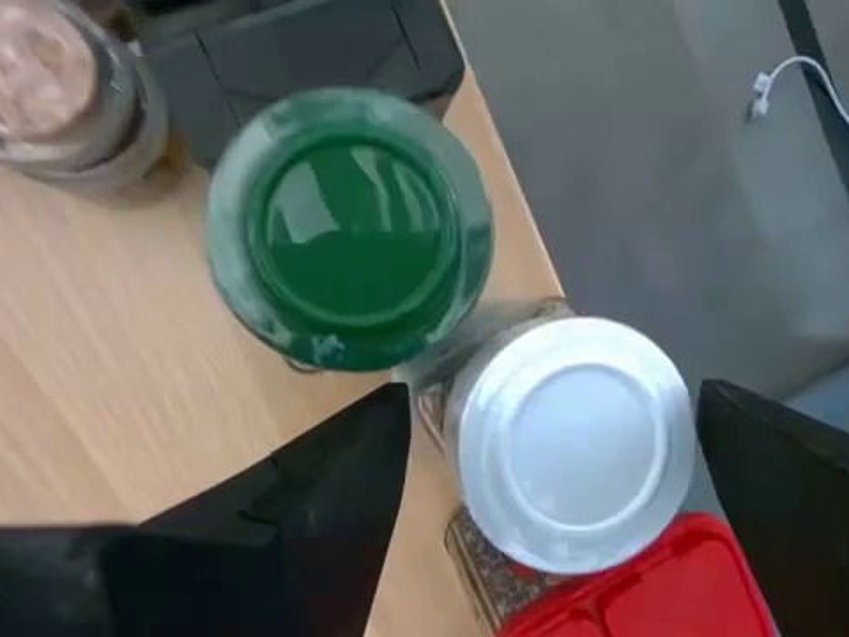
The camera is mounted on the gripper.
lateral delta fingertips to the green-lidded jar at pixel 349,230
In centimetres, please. left 3.4 cm
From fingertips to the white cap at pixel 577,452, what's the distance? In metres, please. 0.010 m
